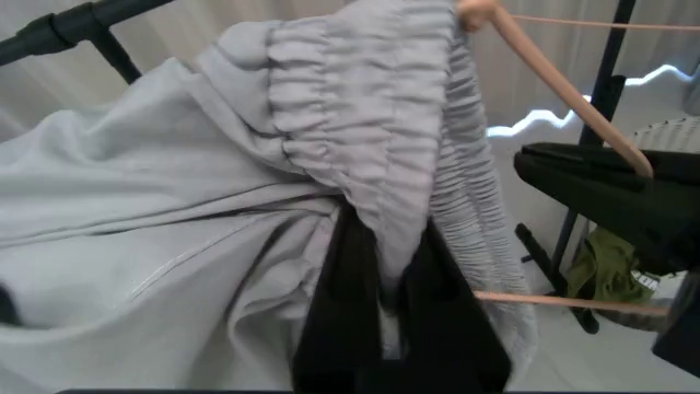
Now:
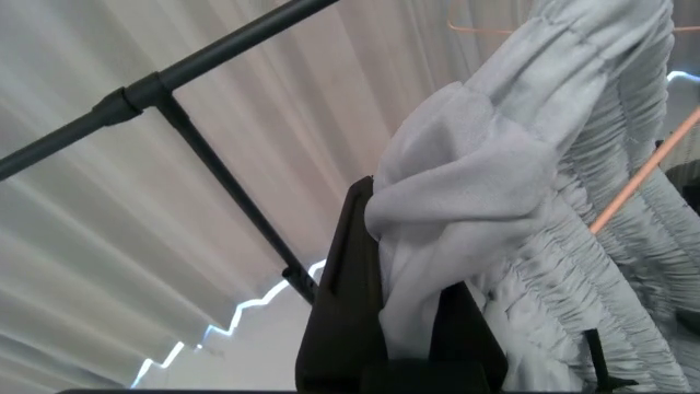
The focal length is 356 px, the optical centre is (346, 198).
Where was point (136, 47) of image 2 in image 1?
out of view
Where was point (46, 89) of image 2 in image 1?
out of view
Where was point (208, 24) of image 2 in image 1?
out of view
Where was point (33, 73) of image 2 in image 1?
out of view
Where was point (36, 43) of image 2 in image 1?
out of view
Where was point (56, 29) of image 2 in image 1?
out of view
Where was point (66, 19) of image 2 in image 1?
out of view
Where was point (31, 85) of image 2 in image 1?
out of view
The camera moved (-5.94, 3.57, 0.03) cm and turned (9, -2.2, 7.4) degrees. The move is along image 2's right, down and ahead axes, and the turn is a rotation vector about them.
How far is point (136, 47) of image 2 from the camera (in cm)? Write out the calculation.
In image 1: out of view, so can't triangulate
Estimated depth ~ 95.2 cm
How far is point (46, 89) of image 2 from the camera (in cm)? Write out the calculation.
In image 1: out of view, so can't triangulate
Estimated depth ~ 94.0 cm
